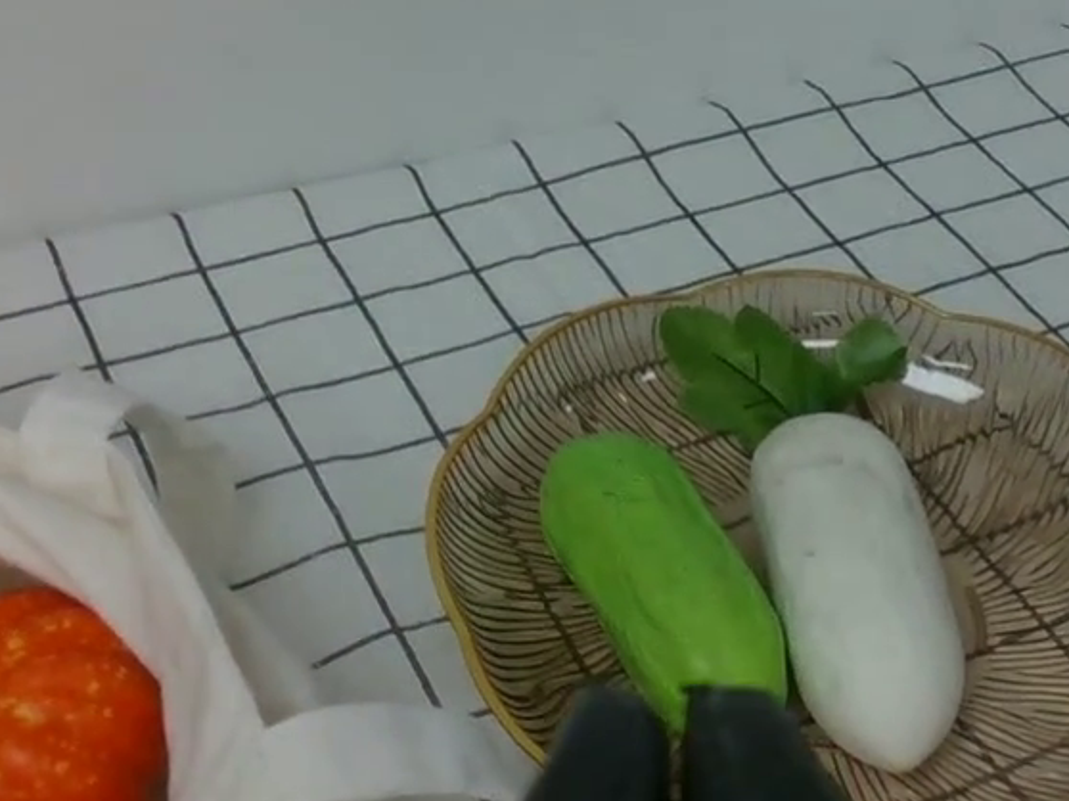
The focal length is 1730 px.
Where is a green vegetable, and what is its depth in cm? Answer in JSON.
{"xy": [648, 556], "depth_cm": 48.9}
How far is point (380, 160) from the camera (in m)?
0.691
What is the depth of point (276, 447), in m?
0.574
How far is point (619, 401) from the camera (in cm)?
57.2
